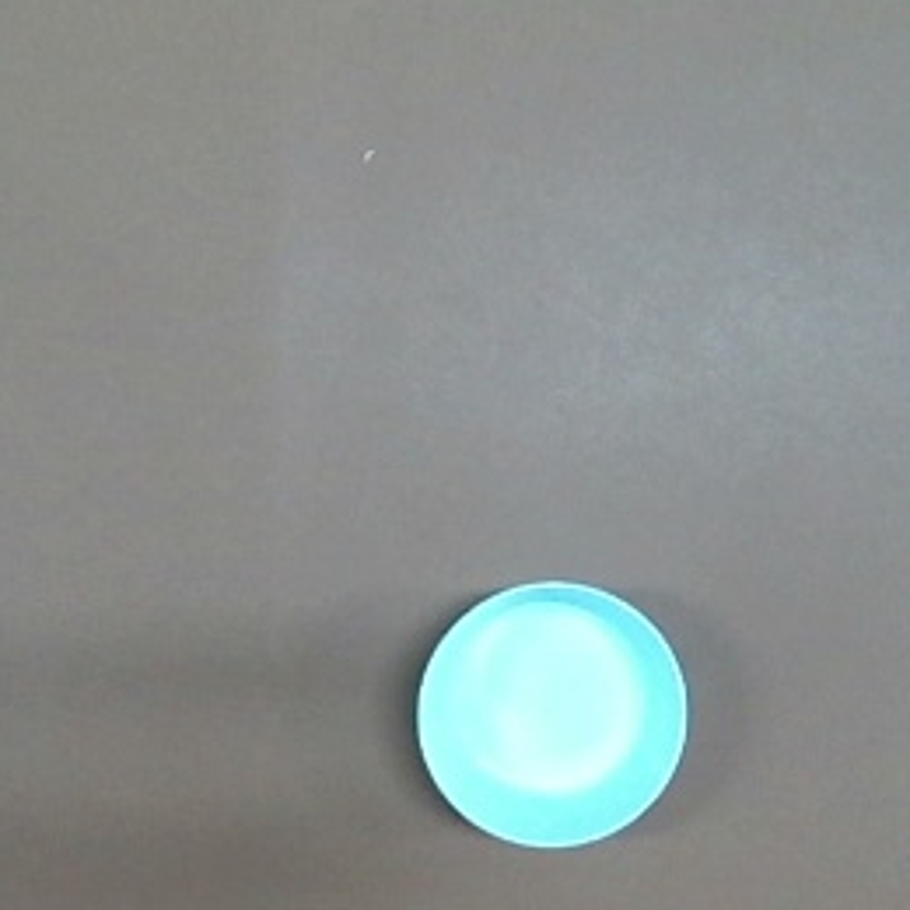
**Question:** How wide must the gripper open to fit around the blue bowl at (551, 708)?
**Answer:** Maybe 12.0 cm.

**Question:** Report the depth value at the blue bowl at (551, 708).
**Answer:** Depth: 63.2 cm.

